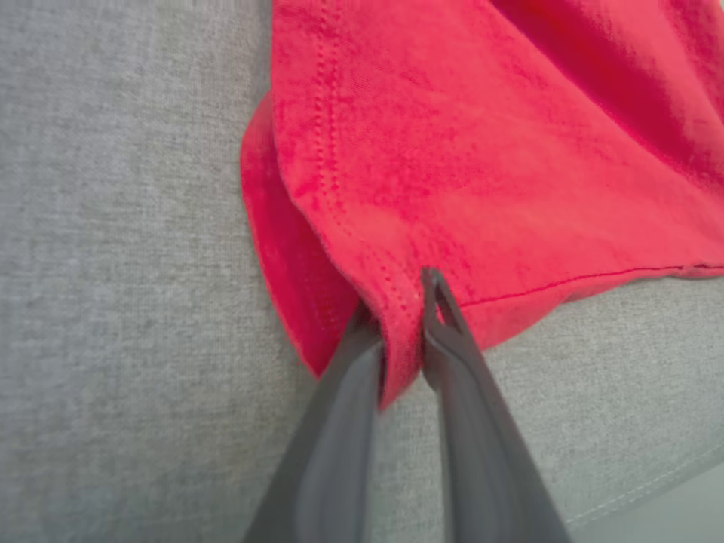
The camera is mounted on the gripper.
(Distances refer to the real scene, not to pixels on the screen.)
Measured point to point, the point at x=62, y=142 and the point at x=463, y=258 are 112 mm apart.
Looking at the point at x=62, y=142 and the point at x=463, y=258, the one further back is the point at x=463, y=258.
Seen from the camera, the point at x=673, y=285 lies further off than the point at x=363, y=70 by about 48 mm.
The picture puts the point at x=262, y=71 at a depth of 114 mm.
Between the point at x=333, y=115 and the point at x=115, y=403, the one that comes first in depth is the point at x=115, y=403.
